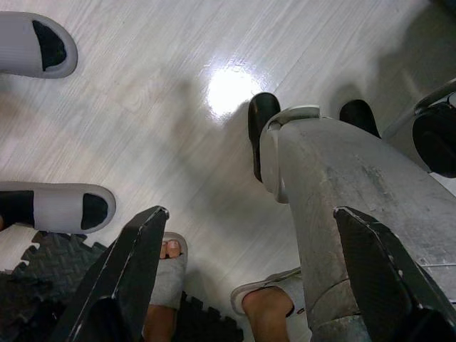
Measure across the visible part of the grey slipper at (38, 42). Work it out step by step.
Real span ~ 10.2 cm
Opposite edges: (38, 15), (38, 77)
Span in pixels = 77 - 15 = 62 px
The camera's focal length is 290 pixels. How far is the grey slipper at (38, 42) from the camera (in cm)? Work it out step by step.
Depth = focal length * real span / span in pixels = 290 * 10.2 / 62 = 47.7 cm
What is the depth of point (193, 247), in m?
0.643
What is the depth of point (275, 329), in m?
0.556
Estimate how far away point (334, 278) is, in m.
0.112
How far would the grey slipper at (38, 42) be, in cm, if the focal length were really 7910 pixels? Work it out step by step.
Depth = focal length * real span / span in pixels = 7910 * 10.2 / 62 = 1301.3 cm
